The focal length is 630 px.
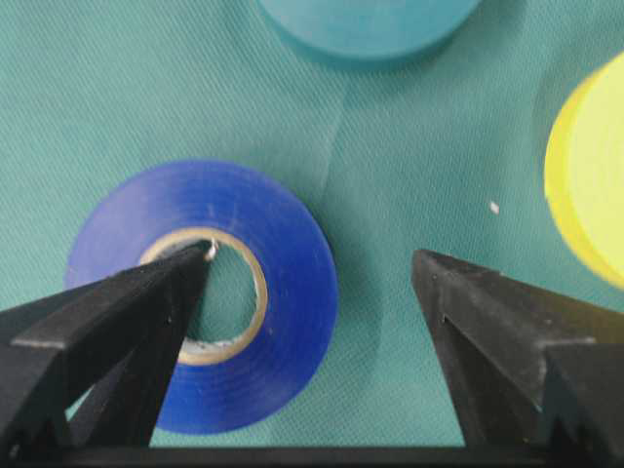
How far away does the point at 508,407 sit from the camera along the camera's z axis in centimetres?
12.0

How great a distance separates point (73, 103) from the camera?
0.623 ft

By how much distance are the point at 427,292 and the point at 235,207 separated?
5.7 centimetres

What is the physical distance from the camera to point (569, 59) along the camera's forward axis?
184 mm

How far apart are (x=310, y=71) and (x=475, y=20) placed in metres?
0.050

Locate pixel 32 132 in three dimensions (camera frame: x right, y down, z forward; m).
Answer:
(-0.083, -0.034, 0.190)

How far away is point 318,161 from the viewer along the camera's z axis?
186mm

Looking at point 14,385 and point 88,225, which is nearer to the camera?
point 14,385

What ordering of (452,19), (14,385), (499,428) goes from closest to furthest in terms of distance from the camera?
(14,385) → (499,428) → (452,19)

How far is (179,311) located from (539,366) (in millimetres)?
80

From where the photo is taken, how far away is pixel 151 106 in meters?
0.189

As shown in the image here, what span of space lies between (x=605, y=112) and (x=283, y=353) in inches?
4.14

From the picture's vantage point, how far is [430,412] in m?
0.183

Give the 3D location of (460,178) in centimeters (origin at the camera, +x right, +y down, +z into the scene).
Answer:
(4.4, -1.9, 18.4)

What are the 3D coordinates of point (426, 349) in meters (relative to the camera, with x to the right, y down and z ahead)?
(0.034, 0.031, 0.183)

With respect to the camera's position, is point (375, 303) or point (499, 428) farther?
point (375, 303)

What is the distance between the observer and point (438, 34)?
168 millimetres

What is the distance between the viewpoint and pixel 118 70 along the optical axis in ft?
0.622

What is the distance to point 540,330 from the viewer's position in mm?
93

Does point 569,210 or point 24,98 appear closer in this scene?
point 569,210

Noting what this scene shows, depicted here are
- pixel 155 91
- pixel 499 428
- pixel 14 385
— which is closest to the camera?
pixel 14 385

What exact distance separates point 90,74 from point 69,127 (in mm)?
17

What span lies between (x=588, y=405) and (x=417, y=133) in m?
0.120
